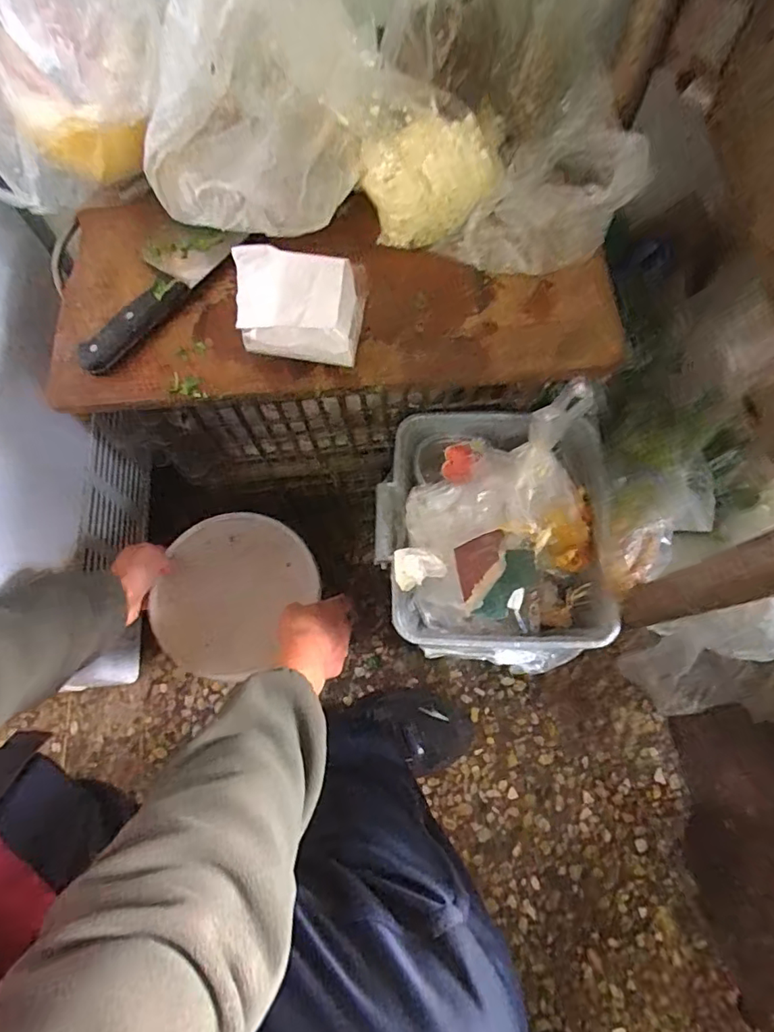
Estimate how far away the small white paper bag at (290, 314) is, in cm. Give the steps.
Opposite edges: (236, 304), (365, 304)
Actual span ≈ 10.1 cm
Apparent span = 365 − 236 = 129 px
Focal length ≈ 540 px
Distance from the camera = focal length × actual span ÷ apparent span = 540 × 10.1 ÷ 129 = 42.3 cm
